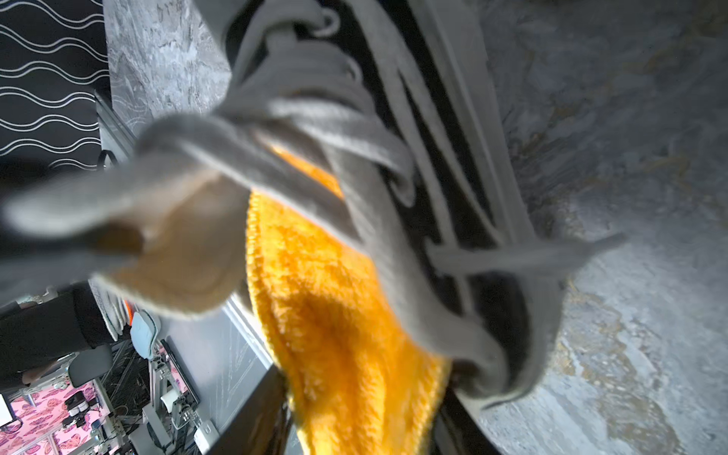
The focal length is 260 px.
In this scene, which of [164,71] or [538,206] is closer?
[538,206]

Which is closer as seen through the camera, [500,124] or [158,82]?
[500,124]

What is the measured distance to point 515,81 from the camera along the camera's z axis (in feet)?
0.408

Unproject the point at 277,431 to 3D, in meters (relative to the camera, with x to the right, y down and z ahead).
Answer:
(-0.022, 0.058, 0.076)

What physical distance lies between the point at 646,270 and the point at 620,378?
56 millimetres

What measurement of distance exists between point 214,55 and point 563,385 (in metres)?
0.363

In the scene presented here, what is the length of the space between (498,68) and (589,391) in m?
0.168

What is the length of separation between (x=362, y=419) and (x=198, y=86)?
1.070ft

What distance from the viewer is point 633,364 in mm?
126

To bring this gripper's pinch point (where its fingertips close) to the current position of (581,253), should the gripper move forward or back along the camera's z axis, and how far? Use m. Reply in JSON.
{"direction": "forward", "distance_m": 0.029}

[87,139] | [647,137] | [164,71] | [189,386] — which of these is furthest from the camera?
[189,386]

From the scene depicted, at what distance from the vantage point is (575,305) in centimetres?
13.3

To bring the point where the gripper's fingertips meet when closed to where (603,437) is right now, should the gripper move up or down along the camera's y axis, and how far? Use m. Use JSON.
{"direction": "down", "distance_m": 0.060}

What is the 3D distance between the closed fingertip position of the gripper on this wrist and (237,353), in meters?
0.359

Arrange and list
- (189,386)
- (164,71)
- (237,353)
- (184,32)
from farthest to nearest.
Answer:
(189,386)
(237,353)
(164,71)
(184,32)

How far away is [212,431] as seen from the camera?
1.725ft

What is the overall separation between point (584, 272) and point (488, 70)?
10.6 centimetres

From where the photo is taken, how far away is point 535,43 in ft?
0.385

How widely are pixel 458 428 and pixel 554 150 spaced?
0.403ft

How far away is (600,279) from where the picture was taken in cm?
12.5

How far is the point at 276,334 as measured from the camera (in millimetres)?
79

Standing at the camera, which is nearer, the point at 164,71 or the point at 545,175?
the point at 545,175

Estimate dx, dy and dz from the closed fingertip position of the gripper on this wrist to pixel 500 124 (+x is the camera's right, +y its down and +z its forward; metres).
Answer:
(0.075, -0.097, 0.035)

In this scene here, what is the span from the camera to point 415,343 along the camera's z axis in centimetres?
6.3

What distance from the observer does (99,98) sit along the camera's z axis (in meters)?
0.449

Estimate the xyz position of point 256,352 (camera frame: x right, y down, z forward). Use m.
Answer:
(-0.130, 0.163, 0.345)

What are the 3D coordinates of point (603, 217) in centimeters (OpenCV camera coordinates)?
(11.8, -0.2, 11.9)
